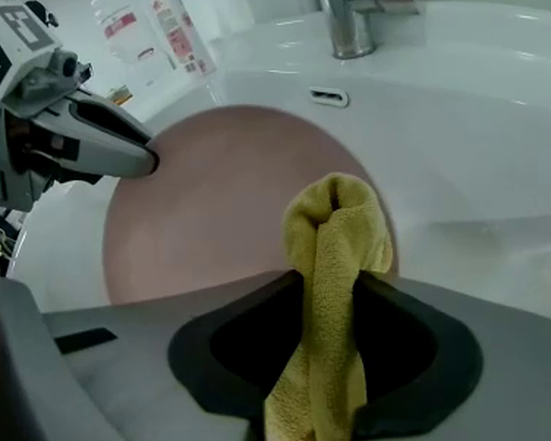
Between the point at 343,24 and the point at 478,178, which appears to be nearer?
the point at 478,178

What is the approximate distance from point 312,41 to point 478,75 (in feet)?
0.734

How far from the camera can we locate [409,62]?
0.430 feet

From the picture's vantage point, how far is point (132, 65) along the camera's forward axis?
3.433ft

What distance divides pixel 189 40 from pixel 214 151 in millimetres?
357

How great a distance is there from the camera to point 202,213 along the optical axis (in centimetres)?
19.5

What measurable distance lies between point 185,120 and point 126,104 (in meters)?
0.501

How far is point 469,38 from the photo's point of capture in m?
0.101

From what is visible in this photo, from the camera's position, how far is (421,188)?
0.541 feet

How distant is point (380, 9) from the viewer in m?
0.116

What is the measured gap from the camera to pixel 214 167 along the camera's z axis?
0.187 meters

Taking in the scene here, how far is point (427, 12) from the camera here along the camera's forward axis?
0.365 feet

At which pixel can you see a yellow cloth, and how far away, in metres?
(334, 235), 0.096 metres

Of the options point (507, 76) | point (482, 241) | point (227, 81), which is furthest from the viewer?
point (227, 81)

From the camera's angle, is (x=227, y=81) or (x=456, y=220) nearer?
(x=456, y=220)

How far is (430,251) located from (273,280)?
157 mm

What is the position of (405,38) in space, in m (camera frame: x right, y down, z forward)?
(0.120, -0.174, 0.143)

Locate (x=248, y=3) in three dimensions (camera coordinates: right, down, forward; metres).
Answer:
(-0.074, -0.384, 0.292)
